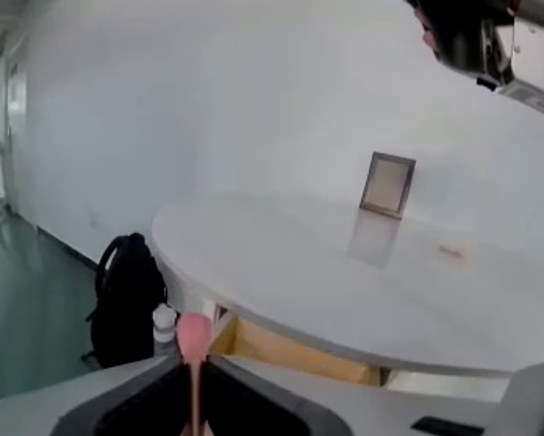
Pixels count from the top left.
Tell me the distance from the viewpoint to the black backpack at (x=124, y=296). No need to be exact.

787mm

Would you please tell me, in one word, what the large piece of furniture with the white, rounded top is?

Table

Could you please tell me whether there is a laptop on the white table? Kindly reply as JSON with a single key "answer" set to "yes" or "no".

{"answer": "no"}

Compare the depth of point (x=193, y=135) and point (x=19, y=177); which is closer to the camera?

point (x=193, y=135)

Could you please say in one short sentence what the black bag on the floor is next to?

The black bag is next to a white bottle.

